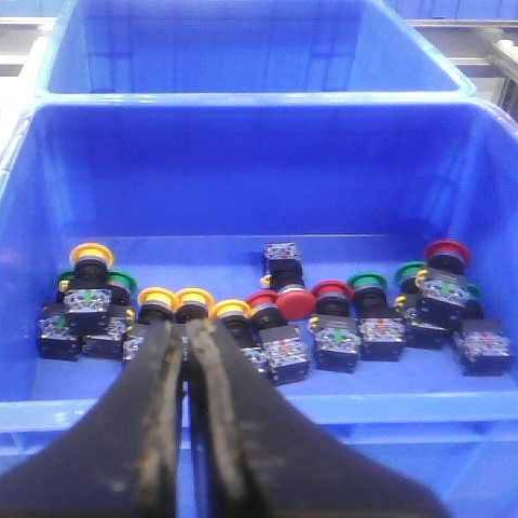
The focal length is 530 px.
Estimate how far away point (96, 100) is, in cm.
47.8
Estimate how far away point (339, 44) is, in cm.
76.5
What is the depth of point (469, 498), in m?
0.316
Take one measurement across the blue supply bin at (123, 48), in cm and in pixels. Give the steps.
True size ≈ 42.5 cm
Edge pixels: (50, 45), (435, 48)
Size in the image = √((435 − 50)² + (48 − 45)²) = 385 px
